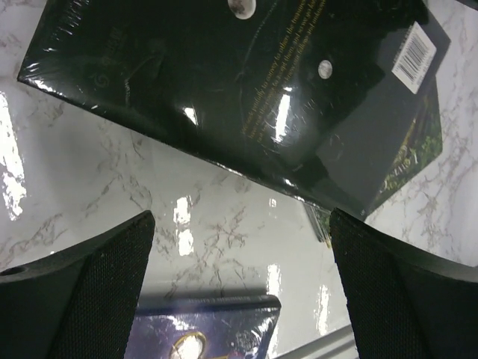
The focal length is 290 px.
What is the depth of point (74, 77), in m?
0.112
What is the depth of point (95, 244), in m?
0.100
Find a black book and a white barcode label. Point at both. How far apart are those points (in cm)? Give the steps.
Black book: at (297, 93), depth ~ 15.9 cm
White barcode label: at (419, 50), depth ~ 19.4 cm
Offset in the image plane ~ 9.7 cm
Depth offset = 19.4 - 15.9 = 3.5 cm
Total distance = sqrt(offset in the image plane**2 + depth offset**2) = sqrt(9.7**2 + 3.5**2) = 10.3 cm
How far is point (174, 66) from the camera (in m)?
0.127
